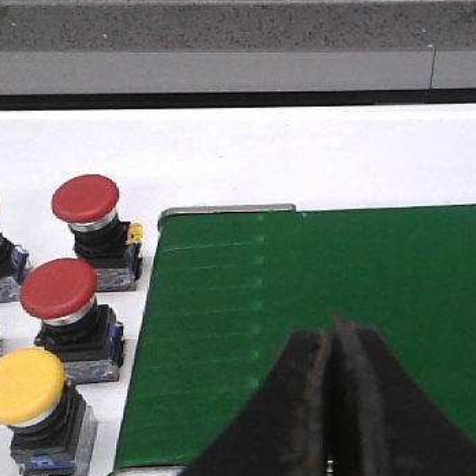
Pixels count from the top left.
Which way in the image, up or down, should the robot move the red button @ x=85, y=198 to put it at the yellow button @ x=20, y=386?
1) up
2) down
2
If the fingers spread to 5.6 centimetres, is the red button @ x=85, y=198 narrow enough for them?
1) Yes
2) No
1
